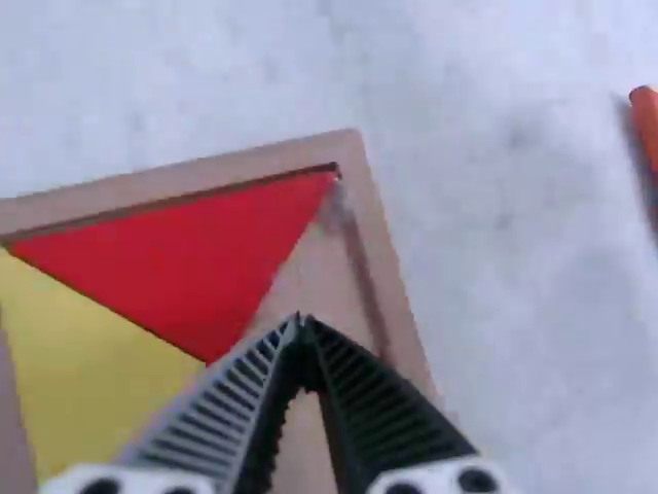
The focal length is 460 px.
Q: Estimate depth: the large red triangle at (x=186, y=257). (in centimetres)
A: 13.8 cm
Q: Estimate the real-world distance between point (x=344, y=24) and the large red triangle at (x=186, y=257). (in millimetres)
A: 95 mm
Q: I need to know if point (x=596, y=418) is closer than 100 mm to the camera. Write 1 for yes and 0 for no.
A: 0
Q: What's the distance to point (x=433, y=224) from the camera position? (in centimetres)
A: 15.4 cm
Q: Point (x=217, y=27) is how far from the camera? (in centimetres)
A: 15.3 cm
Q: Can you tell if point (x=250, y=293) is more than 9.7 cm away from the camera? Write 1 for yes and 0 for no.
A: 1
